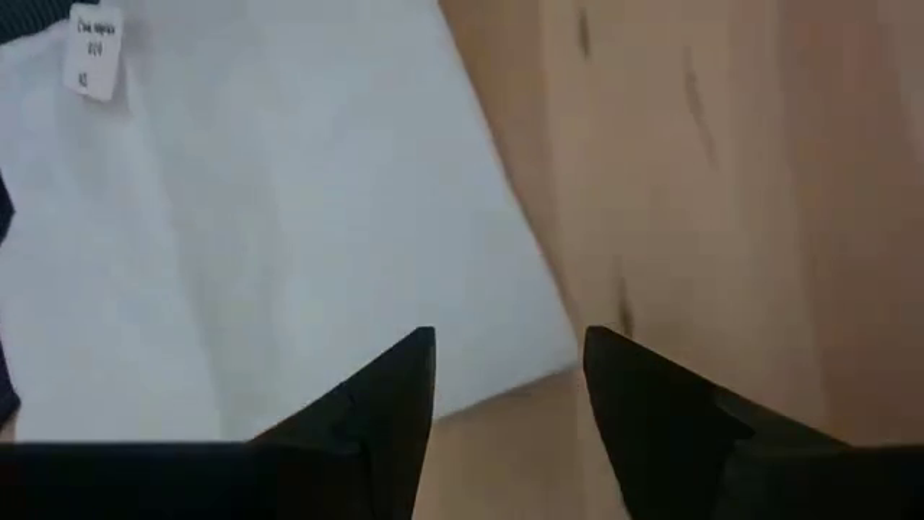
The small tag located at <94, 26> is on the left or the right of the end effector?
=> Left
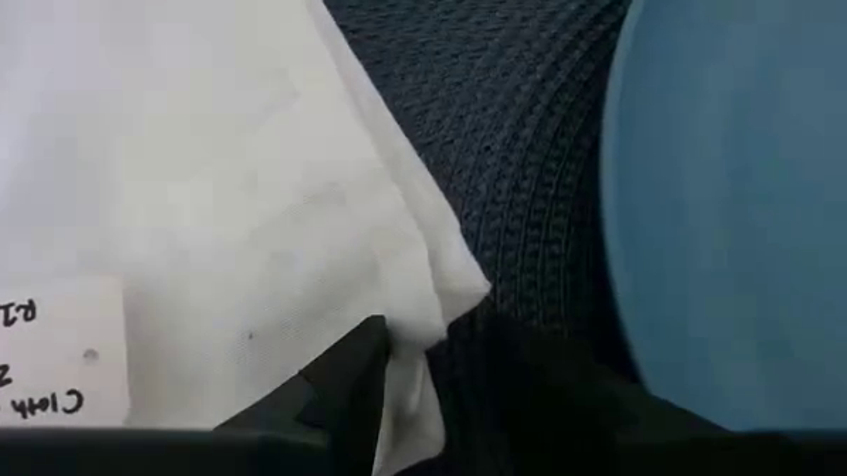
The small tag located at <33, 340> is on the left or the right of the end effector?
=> Left
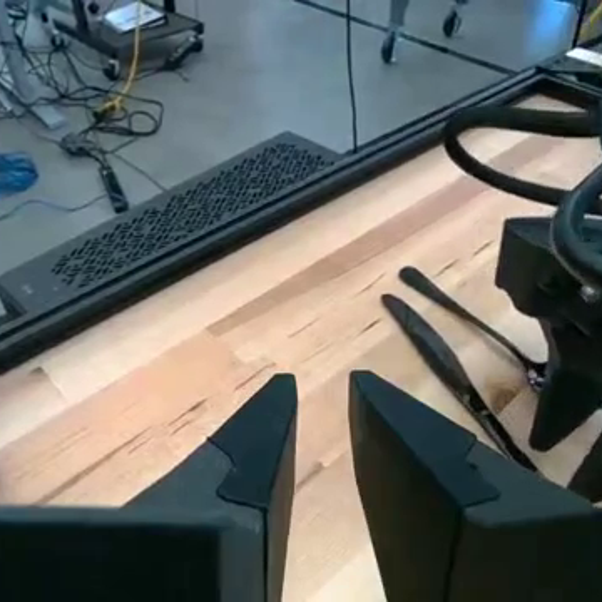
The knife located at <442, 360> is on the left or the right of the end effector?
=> Right
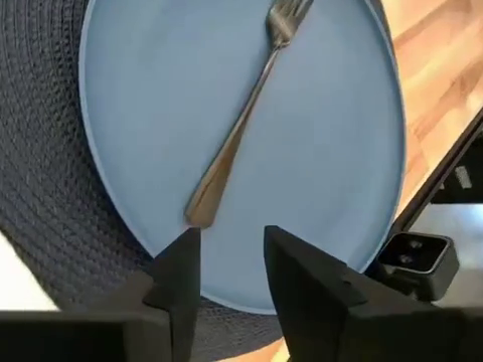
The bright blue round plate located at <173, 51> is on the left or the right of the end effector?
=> Left
